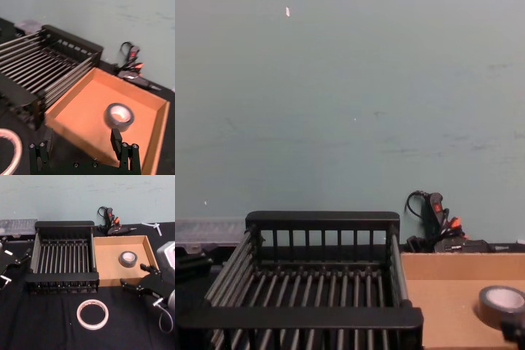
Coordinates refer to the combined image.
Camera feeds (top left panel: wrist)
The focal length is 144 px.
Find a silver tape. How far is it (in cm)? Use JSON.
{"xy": [119, 116], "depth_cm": 32.5}
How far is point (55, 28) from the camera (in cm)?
44.6
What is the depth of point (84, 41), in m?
0.40
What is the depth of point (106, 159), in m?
0.23
